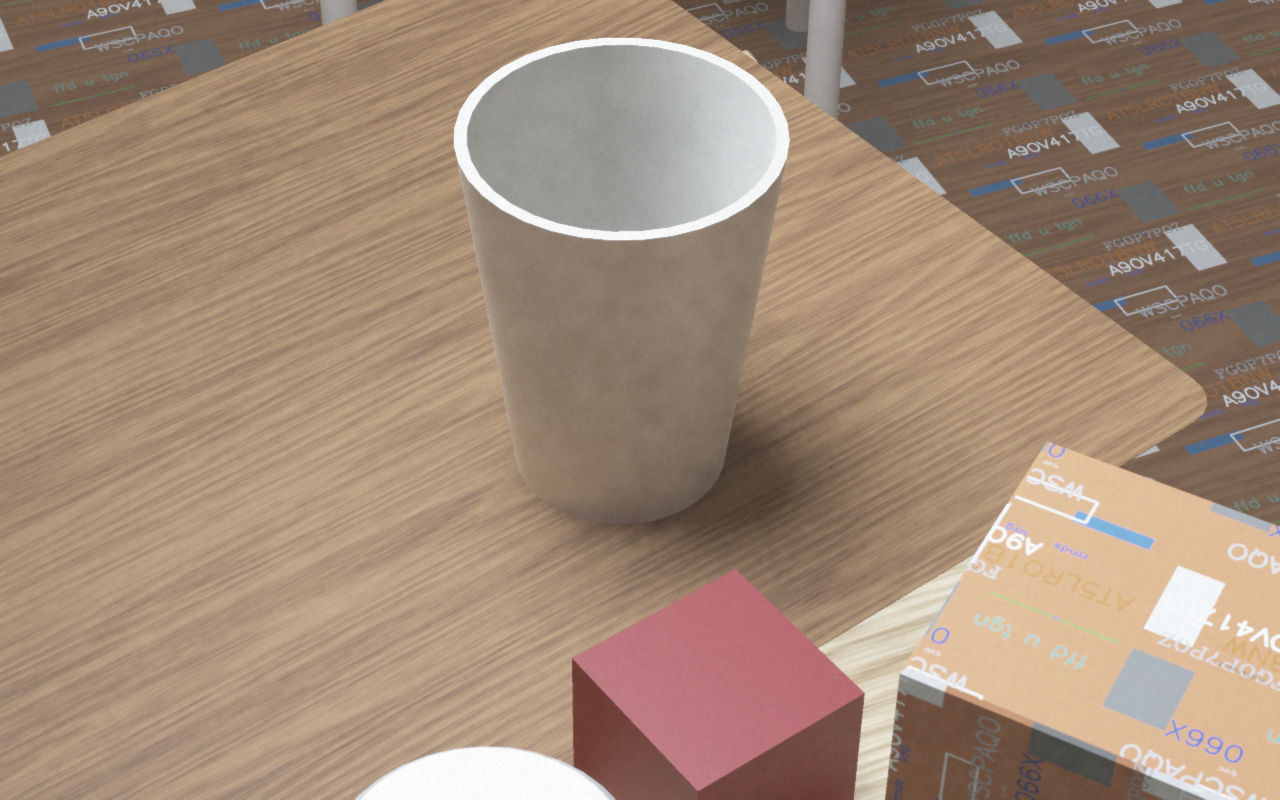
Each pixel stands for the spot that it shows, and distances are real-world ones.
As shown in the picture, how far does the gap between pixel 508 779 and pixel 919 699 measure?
0.09m

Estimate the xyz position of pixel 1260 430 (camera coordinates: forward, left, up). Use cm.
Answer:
(201.4, -49.4, -2.4)

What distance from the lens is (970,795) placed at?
1.393 feet

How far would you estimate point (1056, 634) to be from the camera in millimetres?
420

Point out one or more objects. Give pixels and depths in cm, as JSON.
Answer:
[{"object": "cup", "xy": [620, 307], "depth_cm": 60.2}]

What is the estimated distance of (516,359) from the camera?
634mm

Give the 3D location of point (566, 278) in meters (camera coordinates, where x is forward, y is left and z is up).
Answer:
(0.598, 0.017, 0.029)

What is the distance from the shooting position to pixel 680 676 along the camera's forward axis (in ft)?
1.86

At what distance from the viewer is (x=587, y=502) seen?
2.168 ft

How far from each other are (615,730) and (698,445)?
10.9cm

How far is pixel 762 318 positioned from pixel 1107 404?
101 millimetres

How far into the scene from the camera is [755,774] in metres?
0.55

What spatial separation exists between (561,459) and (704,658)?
3.89 inches

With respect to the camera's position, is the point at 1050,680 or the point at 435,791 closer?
the point at 1050,680

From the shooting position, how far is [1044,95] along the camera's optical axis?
234.3 cm

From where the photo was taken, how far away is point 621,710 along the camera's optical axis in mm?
558

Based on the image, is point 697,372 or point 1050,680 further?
point 697,372

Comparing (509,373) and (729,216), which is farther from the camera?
(509,373)
